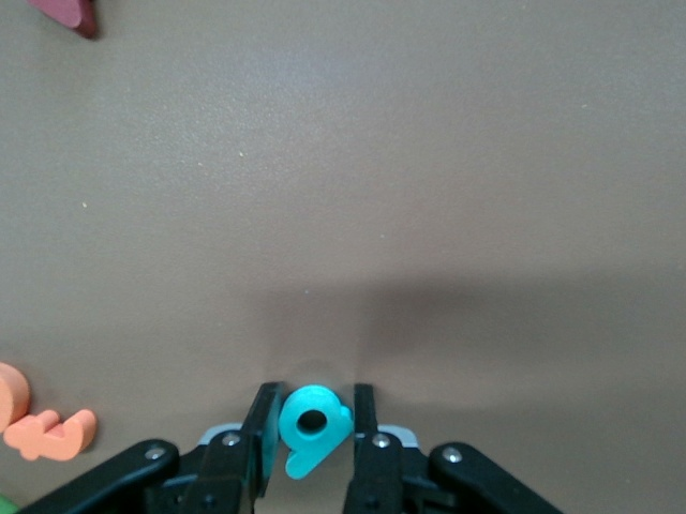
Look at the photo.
<question>From where this photo was taken, how far away is the spot at (351, 29)? (in millimeters) Format: JSON</question>
<answer>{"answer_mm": 145}</answer>
<question>How far apart, point to point, are the spot at (476, 441) and the spot at (291, 320)? (in millimeters) Format: JSON</question>
<answer>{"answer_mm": 84}</answer>
<question>What's the depth to the spot at (476, 441)? (in millimeters) Format: JSON</question>
<answer>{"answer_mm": 156}</answer>
<question>Distance of the spot at (351, 29) relative to the spot at (78, 177)? (in millimeters) Format: JSON</question>
<answer>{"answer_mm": 114}</answer>
<question>what is distance of the spot at (291, 320) to the camera
(in millimeters) Format: JSON</question>
<answer>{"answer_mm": 156}</answer>
<question>How far is the spot at (150, 197) from where the picture was taken? (in millimeters) Format: JSON</question>
<answer>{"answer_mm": 154}</answer>
<question>the depth at the spot at (78, 177)? (in millimeters) Format: JSON</question>
<answer>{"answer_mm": 155}</answer>
<question>How far is the spot at (255, 212) from me, looking through this camera? (in millimeters) Format: JSON</question>
<answer>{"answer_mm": 153}</answer>
